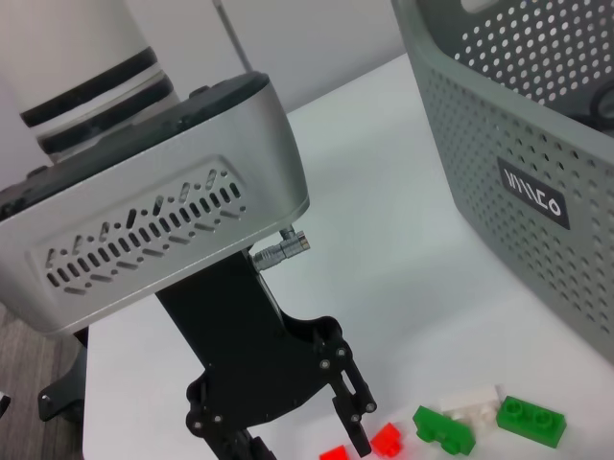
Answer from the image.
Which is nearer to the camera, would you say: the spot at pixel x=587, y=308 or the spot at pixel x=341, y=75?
the spot at pixel x=587, y=308

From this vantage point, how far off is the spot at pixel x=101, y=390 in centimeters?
~46.6 centimeters

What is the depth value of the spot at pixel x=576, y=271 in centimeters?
~29.3 centimeters

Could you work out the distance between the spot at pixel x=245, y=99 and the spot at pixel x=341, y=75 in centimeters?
~59.4 centimeters

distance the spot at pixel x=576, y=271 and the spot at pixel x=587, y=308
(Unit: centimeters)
~2.4 centimeters

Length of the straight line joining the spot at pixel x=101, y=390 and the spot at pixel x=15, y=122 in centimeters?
~38.0 centimeters

